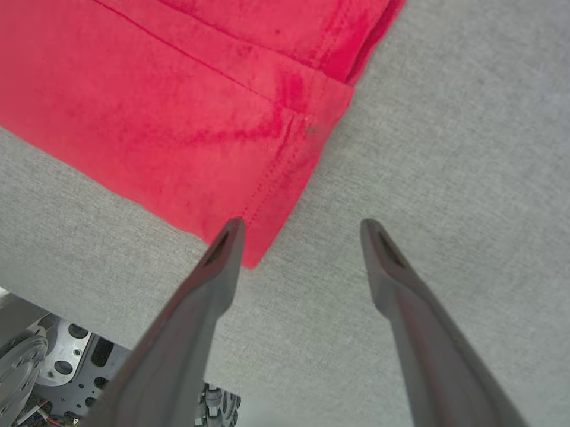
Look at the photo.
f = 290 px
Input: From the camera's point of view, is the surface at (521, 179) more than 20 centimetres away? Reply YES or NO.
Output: NO
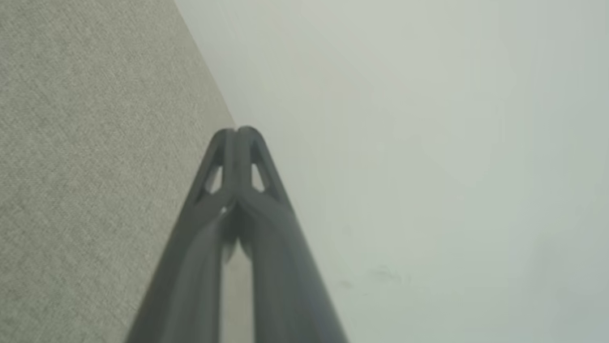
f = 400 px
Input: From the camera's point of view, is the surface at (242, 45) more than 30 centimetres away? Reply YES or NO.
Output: YES
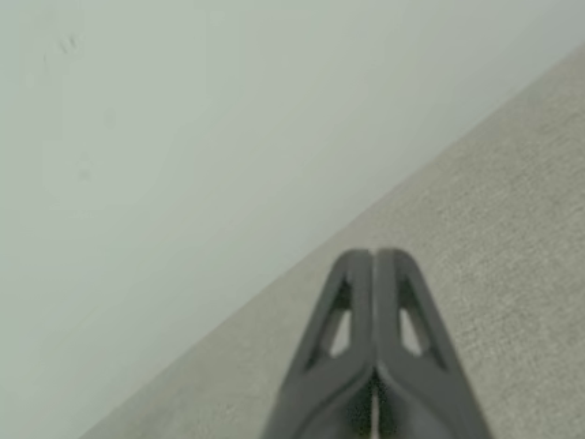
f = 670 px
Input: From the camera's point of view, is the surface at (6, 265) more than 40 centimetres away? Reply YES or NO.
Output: YES
